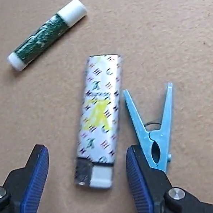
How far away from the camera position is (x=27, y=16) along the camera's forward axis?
0.19 meters

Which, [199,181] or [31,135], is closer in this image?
[199,181]

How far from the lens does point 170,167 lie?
4.91 inches

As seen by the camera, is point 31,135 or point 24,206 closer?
point 24,206

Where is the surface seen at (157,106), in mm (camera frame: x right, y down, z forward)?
(32, 0, 136)

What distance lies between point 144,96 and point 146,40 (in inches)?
1.62

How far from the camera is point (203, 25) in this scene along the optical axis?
0.466 ft

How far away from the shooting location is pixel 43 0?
7.34 inches

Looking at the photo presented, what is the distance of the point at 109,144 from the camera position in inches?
5.00

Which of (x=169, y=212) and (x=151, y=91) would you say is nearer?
(x=169, y=212)

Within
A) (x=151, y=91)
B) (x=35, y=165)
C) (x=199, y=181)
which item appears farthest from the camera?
(x=151, y=91)

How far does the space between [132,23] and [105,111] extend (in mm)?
71

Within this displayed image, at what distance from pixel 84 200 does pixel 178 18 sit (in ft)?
0.46

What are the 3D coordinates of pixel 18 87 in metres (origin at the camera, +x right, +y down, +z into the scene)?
(-0.069, -0.015, 0.166)

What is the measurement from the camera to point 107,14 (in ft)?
0.54

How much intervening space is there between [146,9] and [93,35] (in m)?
0.05

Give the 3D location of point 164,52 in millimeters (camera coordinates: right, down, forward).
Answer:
(40, -36, 144)

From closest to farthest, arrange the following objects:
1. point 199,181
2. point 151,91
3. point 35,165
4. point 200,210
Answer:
point 200,210 → point 35,165 → point 199,181 → point 151,91

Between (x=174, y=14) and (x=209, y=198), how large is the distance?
0.13m

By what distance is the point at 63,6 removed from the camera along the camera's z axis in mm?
178

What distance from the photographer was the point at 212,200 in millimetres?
113

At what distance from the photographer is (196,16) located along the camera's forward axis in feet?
0.48

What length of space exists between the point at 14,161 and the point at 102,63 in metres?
0.09
